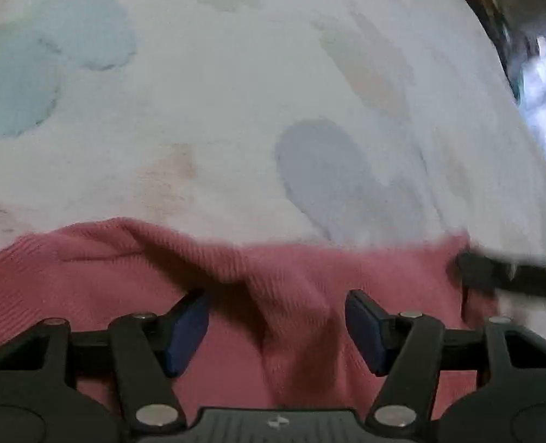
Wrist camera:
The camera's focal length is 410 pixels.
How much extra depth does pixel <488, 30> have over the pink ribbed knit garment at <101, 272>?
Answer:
127 centimeters more distance.
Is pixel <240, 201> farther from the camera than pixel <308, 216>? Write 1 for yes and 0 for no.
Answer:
0
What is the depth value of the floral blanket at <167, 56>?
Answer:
The camera is 18 centimeters from the floral blanket at <167, 56>.
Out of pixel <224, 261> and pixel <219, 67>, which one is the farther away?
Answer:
I think pixel <219, 67>.
